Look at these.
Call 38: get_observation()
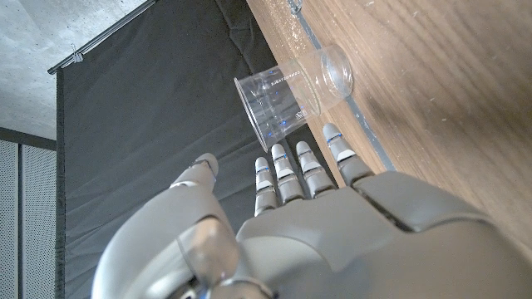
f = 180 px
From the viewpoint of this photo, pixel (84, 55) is 85.6 centimetres away.
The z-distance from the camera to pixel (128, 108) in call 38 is 69.3 centimetres.
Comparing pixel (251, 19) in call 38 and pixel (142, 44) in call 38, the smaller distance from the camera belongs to pixel (251, 19) in call 38.
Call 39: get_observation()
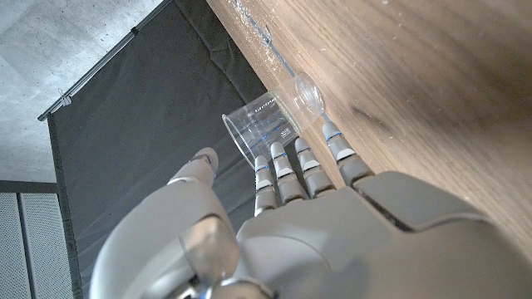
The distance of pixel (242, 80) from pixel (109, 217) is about 63.5 centimetres.
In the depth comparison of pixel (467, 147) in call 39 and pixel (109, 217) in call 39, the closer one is pixel (467, 147) in call 39.
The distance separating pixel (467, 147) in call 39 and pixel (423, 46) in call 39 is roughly 5.9 centimetres.
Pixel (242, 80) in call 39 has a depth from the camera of 64.6 centimetres.
